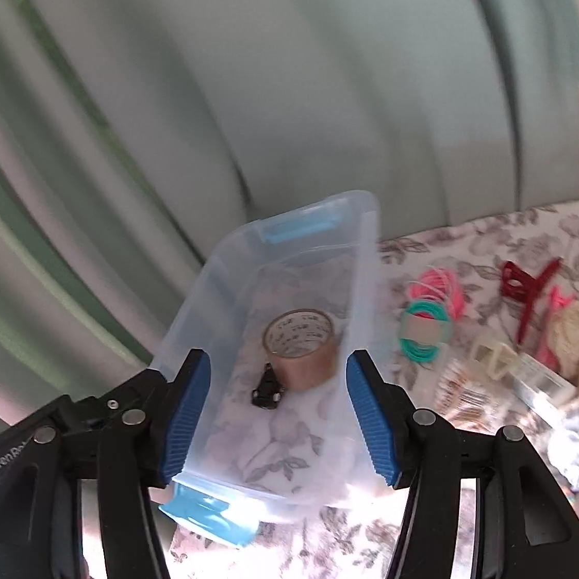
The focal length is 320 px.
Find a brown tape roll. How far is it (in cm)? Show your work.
Location: (299, 342)
Edge pixels: (270, 362), (335, 335)
Size in the image = sqrt((335 - 270)^2 + (362 - 335)^2) = 70 px
Actual size: about 7.9 cm
Distance = focal length * actual size / size in the image = 320 * 7.9 / 70 = 36.1 cm
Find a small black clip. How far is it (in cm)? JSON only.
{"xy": [267, 394], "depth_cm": 36.4}
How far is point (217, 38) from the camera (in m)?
0.283
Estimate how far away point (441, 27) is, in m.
0.211
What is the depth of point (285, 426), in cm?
34.1
